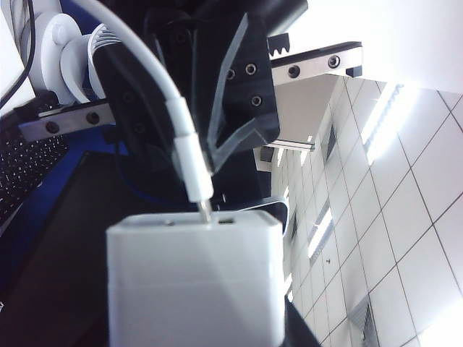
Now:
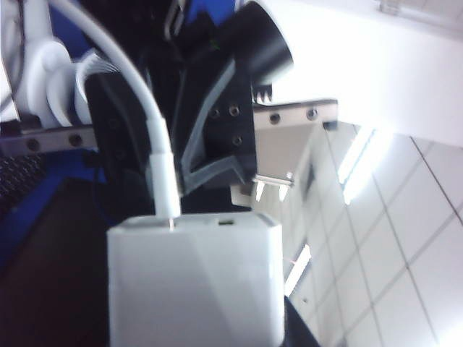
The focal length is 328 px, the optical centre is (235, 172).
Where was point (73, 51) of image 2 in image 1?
[83, 22]
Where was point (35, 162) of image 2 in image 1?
[56, 138]
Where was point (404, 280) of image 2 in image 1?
[429, 237]
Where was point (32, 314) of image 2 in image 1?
[66, 283]
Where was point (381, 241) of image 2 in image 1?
[406, 200]
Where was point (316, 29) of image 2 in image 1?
out of view
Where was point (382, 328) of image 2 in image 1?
[406, 285]
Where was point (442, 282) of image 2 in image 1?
out of view
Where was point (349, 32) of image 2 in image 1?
out of view
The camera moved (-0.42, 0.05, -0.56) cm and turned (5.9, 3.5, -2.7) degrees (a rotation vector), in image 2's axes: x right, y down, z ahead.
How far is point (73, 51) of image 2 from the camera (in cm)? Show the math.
In image 1: (83, 22)
Lens distortion: small
Corrected for the turn = (83, 22) rotated by (-5.9, -3.5, 2.7) degrees = (71, 50)
Shift in x = 71 - 73 = -2 px, too small to triangulate
Estimated depth ~ 83.6 cm
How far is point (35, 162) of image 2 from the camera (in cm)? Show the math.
In image 1: (56, 138)
Lens distortion: small
Corrected for the turn = (56, 138) rotated by (-5.9, -3.5, 2.7) degrees = (31, 162)
Shift in x = 31 - 35 = -4 px, too small to triangulate
Estimated depth ~ 69.9 cm
